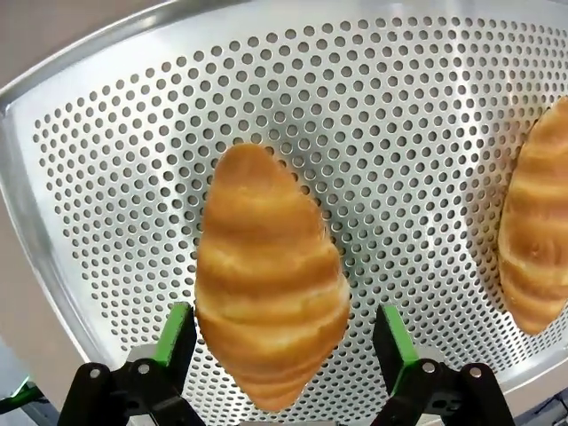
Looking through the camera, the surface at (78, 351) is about seventeen centimetres away.
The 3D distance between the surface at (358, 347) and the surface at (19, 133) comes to twenty-four centimetres.
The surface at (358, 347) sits eighteen centimetres from the camera.
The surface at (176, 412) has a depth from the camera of seven centimetres.
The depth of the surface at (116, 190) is fourteen centimetres.
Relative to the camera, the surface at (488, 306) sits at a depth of eighteen centimetres.
